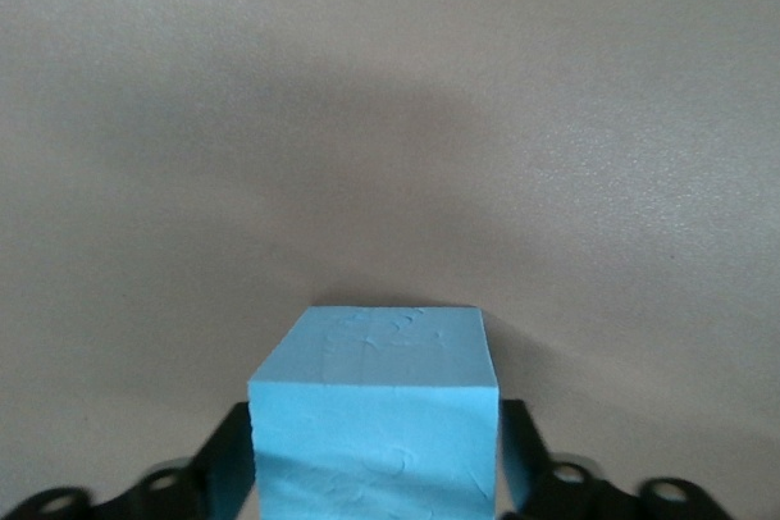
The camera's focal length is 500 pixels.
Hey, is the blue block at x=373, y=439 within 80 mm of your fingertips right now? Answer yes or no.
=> yes
